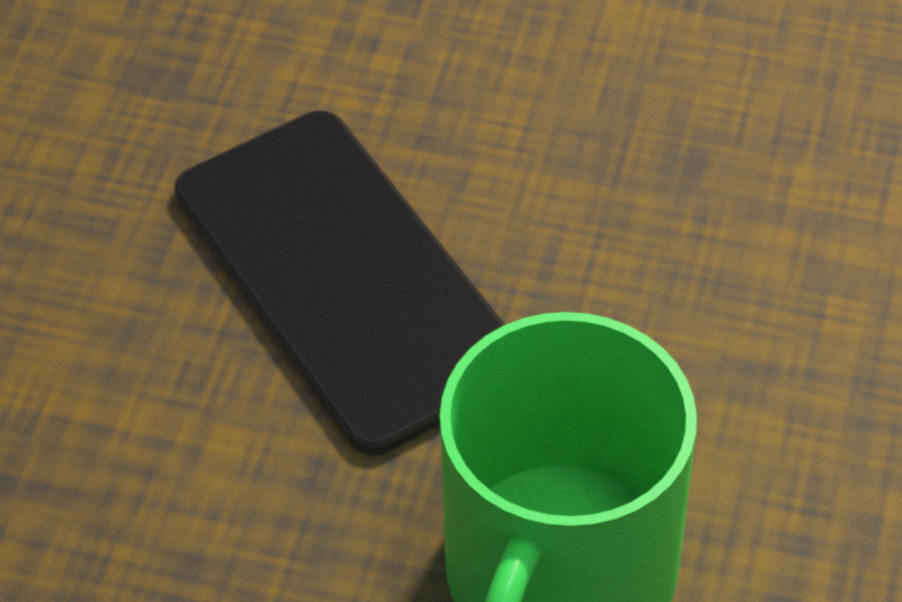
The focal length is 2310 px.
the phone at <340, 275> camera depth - 32.2 inches.
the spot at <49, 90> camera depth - 34.8 inches.
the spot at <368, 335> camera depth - 31.5 inches.
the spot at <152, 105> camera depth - 34.6 inches.
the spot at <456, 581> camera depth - 28.8 inches.
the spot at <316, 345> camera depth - 31.5 inches.
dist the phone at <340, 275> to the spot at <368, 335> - 1.1 inches.
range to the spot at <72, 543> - 30.0 inches.
